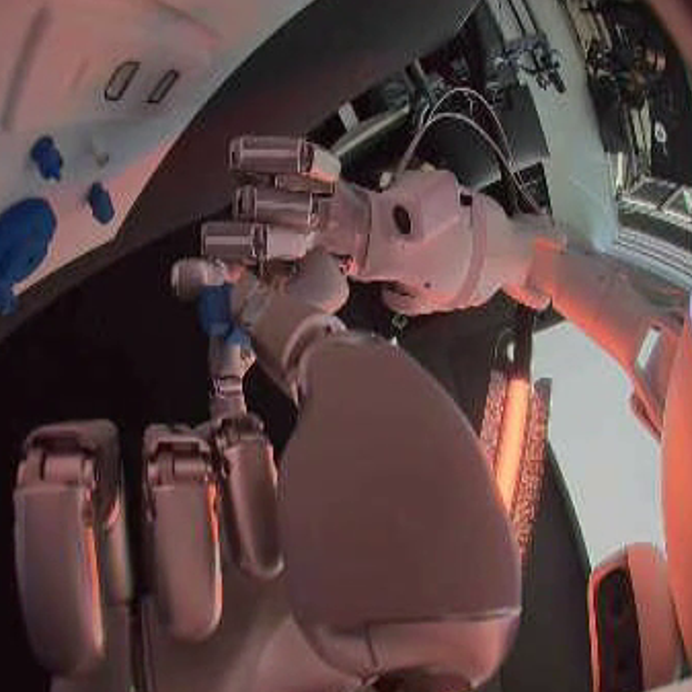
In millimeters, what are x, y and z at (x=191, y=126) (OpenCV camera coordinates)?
(-130, -171, 204)

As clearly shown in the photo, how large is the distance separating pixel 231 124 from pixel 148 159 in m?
0.110

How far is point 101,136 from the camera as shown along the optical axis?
114 millimetres

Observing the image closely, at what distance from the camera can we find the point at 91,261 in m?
0.245

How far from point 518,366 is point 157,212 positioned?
2.300 ft

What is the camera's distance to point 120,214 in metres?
0.220

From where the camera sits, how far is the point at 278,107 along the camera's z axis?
1.037 feet

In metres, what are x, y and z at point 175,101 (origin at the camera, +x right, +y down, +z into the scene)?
(-0.112, -0.150, 0.150)

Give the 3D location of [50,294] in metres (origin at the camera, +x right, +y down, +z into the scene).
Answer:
(-0.333, -0.066, 0.198)

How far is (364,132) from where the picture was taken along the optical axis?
1.374 m

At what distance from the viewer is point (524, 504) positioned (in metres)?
0.430

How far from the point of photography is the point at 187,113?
0.595 feet

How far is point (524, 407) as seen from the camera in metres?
0.513

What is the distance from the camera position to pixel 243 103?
0.240 meters

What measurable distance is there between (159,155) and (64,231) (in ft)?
0.334

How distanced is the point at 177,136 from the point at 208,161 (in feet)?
0.393
